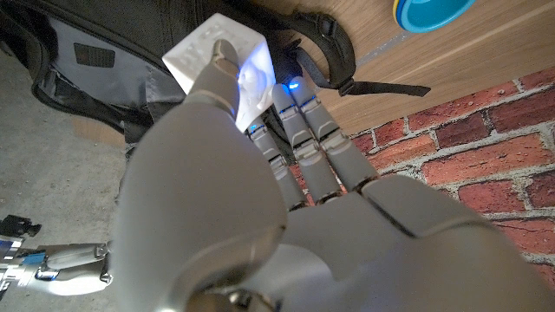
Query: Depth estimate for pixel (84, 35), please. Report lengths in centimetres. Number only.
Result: 25.6
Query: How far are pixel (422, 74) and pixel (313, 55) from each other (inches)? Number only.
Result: 9.3
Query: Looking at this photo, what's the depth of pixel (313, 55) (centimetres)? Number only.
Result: 36.6
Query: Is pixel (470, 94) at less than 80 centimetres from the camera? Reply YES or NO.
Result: YES
